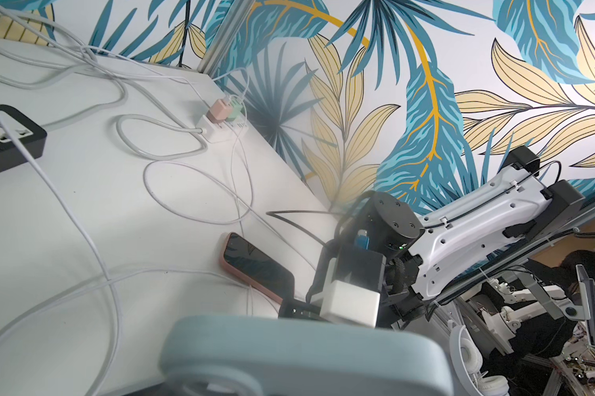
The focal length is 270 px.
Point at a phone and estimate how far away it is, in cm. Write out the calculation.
Pixel: (244, 261)
Edge pixels: (224, 247), (293, 294)
Size in the image = √((293 − 224)² + (294 − 247)²) = 83 px
True size ≈ 14.8 cm
Depth = focal length × true size / size in the image = 270 × 14.8 / 83 = 48.1 cm
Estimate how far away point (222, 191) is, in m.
0.528
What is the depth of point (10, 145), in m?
0.275
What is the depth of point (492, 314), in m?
1.299
